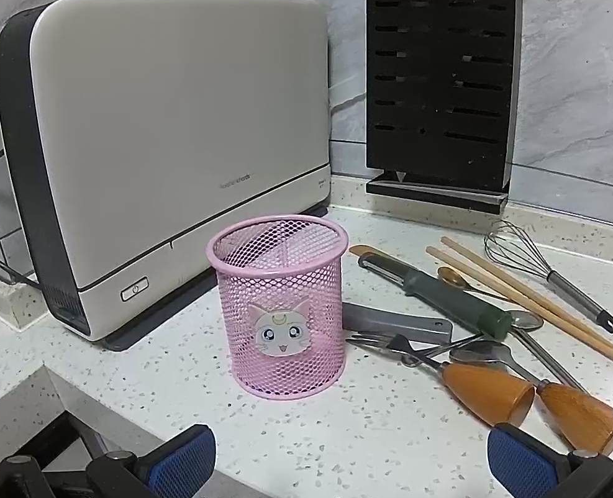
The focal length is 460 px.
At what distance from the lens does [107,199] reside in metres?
0.327

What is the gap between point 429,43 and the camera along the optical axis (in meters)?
0.447

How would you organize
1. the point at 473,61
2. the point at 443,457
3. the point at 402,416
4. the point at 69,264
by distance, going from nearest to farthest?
the point at 443,457 < the point at 402,416 < the point at 69,264 < the point at 473,61

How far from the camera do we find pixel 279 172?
51.7cm

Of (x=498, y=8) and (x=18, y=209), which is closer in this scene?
(x=18, y=209)

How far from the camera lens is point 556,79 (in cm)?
43.3

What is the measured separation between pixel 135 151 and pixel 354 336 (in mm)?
226

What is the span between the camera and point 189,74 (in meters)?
0.368

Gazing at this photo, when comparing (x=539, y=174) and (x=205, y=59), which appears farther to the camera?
(x=539, y=174)

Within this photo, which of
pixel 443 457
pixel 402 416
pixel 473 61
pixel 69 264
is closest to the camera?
pixel 443 457

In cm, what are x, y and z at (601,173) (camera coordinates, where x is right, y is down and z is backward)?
(32.5, -9.7, -44.0)

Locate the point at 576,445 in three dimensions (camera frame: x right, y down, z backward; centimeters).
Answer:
(15.7, 11.1, -21.9)

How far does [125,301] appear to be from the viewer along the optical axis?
0.360m

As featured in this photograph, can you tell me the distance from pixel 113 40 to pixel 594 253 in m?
0.523

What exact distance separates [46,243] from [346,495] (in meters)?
0.289

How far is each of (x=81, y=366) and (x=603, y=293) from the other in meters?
0.491

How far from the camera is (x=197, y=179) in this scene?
0.408 m

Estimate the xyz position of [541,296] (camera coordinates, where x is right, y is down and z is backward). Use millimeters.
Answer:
(214, 39, -385)

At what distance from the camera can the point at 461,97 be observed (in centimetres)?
45.1

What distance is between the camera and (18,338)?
38.8 centimetres

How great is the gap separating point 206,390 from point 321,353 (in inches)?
3.48

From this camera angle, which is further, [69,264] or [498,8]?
[498,8]

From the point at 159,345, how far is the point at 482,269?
0.321 metres
